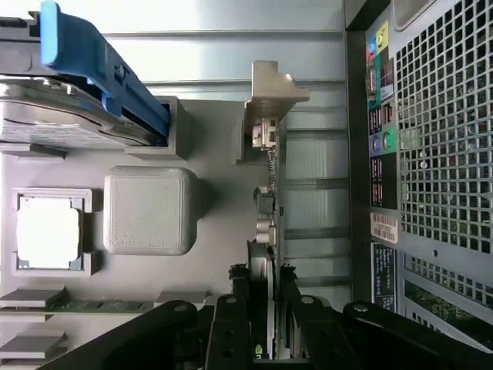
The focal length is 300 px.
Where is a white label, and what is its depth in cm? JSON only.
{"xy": [384, 223], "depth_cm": 20.9}
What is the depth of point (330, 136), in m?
0.244
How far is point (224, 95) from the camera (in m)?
0.242
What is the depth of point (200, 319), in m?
0.101
